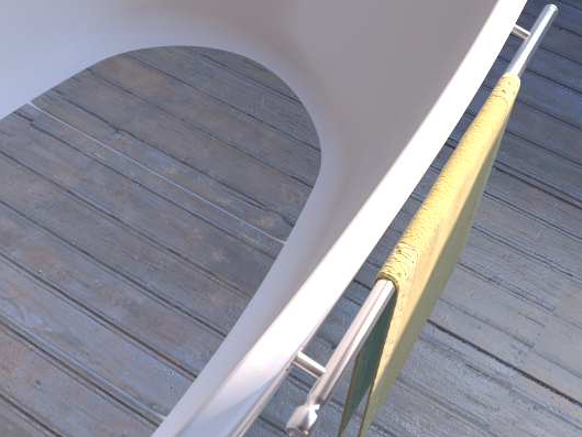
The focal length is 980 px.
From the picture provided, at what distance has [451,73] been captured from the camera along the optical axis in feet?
3.96

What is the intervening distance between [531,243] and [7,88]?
3.39 feet

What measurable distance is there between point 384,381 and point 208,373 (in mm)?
405

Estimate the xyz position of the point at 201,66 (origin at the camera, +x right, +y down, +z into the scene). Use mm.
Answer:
(-183, -312, 1990)

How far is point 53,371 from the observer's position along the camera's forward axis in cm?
152

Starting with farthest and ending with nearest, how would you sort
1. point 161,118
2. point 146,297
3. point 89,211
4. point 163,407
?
point 161,118
point 89,211
point 146,297
point 163,407

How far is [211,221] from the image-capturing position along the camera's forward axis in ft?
5.69

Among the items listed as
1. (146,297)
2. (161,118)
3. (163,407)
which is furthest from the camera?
(161,118)

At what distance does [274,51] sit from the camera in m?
2.02

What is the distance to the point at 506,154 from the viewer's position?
6.23 ft

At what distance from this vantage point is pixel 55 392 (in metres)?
1.50

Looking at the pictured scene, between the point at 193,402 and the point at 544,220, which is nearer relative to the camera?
the point at 193,402

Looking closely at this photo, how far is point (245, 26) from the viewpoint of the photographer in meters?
2.04

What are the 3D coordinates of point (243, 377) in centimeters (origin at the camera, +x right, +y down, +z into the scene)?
(-4, 13, 79)

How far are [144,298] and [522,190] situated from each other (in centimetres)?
74

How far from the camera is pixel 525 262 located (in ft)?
5.69

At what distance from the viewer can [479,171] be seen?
1190mm

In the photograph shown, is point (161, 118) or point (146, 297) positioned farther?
point (161, 118)

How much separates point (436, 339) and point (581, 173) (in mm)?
505

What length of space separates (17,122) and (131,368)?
59 centimetres

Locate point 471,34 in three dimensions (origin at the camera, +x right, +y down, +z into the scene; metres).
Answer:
(0.24, -0.24, 1.29)

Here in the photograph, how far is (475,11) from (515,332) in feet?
1.76
